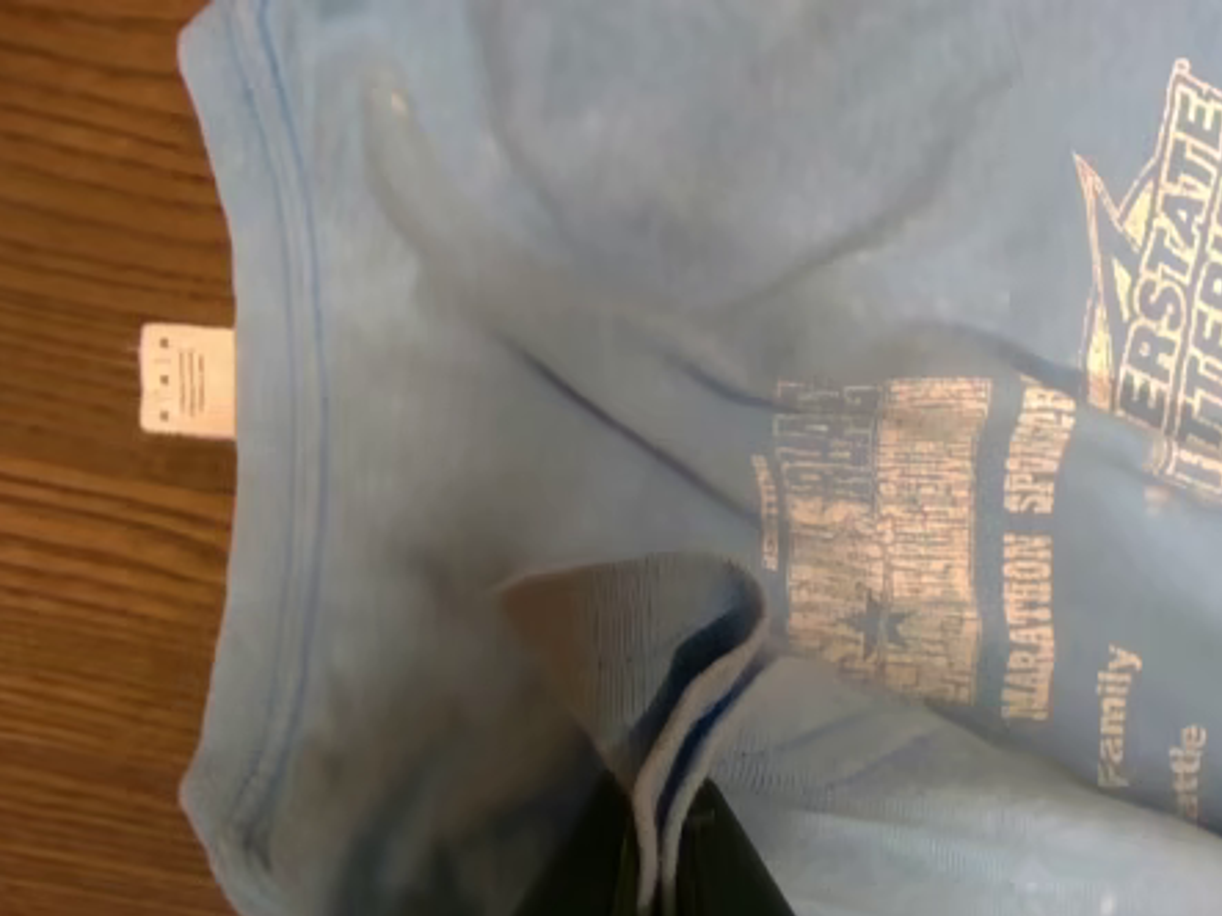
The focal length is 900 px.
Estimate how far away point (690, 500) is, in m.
0.218
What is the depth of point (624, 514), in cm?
21.8
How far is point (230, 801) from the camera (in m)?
0.219
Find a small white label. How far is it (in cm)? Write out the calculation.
Location: (183, 379)
Edge pixels: (187, 324), (187, 437)
Size in the image = 437 − 324 = 113 px
Actual size ≈ 2.7 cm
Depth = focal length × actual size ÷ size in the image = 900 × 2.7 ÷ 113 = 21.5 cm
